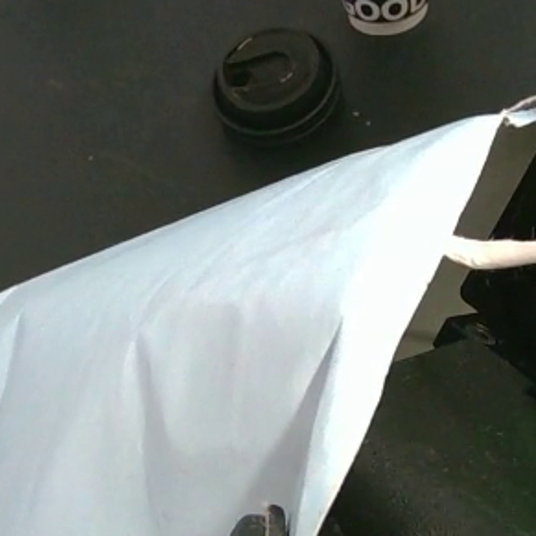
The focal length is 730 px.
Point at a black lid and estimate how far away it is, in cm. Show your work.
Pixel: (275, 87)
Edges: (214, 86), (337, 86)
Apparent size = 337 − 214 = 123 px
Actual size ≈ 8.2 cm
Distance from the camera = focal length × actual size / apparent size = 730 × 8.2 / 123 = 48.7 cm
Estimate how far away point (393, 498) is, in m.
0.095
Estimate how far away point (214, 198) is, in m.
0.486
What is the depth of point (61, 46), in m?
0.628
